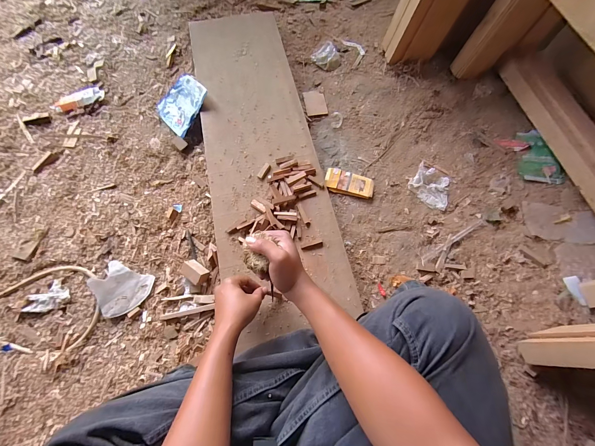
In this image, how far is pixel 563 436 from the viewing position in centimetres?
51.9

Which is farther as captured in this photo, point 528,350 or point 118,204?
point 118,204

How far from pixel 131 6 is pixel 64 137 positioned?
0.621m

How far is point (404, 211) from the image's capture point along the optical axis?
0.683 metres

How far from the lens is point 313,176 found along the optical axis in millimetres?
677

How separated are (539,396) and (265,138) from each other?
0.826 metres

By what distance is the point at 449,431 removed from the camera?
0.257m

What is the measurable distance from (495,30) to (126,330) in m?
1.137

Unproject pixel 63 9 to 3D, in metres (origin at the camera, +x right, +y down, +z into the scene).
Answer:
(-0.894, -0.816, 1.046)

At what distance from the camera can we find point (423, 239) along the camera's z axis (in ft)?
2.154

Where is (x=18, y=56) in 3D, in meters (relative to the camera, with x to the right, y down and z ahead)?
(-0.964, -0.576, 0.949)

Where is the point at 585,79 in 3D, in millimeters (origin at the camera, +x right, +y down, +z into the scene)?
(775, -388, 738)

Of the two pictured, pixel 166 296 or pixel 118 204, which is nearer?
pixel 166 296

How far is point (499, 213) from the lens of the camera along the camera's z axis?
669mm

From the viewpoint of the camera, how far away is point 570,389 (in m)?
0.557

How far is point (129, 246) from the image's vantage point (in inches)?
26.52

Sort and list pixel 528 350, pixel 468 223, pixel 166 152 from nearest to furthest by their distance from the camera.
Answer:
pixel 528 350, pixel 468 223, pixel 166 152

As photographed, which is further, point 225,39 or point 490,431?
point 225,39

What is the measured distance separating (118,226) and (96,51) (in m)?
0.686

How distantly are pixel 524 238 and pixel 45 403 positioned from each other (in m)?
1.099

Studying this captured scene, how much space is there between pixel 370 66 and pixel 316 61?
17.3 cm

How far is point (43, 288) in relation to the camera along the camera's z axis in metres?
0.626

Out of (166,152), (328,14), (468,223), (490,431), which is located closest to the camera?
(490,431)
